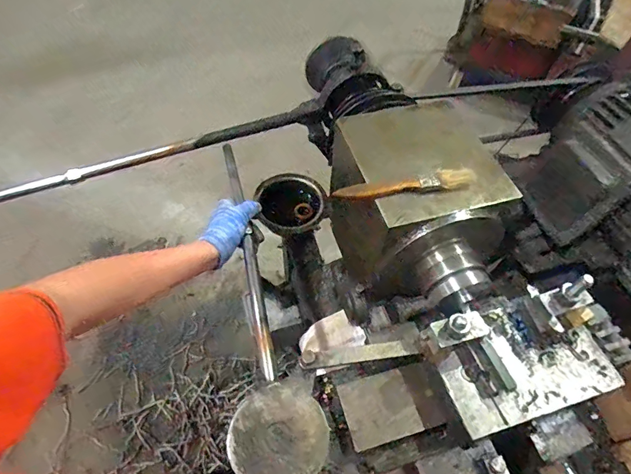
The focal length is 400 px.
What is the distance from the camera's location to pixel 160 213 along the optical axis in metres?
0.735

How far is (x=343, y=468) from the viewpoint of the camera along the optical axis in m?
0.409

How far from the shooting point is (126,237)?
76.7 cm

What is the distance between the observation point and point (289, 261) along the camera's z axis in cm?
72.4

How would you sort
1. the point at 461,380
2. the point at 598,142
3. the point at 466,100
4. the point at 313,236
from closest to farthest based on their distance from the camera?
the point at 461,380 < the point at 598,142 < the point at 466,100 < the point at 313,236

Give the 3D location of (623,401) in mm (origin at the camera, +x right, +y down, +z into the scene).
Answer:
(405, 216, 525)

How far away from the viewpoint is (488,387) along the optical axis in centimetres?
39.8

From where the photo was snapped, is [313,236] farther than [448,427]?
Yes

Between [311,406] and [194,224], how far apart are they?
1.603 ft

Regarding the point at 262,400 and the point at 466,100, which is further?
the point at 466,100

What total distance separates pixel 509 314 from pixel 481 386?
0.091 m

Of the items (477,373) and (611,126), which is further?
(611,126)

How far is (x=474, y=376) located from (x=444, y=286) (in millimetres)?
95

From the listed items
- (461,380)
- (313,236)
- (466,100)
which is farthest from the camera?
(313,236)

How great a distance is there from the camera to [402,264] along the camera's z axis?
1.772ft

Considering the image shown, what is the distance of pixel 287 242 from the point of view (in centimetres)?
71.5

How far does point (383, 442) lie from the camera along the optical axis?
0.411 m

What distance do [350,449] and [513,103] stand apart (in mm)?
568

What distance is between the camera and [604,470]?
21.32 inches

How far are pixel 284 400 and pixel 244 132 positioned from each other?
1.308 feet

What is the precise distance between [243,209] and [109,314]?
0.726 feet

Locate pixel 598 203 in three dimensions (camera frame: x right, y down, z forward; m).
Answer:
(0.369, -0.044, 0.519)

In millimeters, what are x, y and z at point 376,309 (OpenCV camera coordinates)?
(83, 98, 541)
